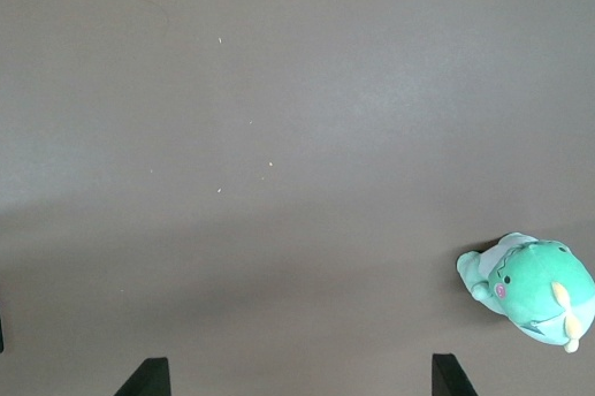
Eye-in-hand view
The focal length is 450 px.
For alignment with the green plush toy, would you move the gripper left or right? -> right
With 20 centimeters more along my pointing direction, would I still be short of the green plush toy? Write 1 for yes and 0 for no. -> 1
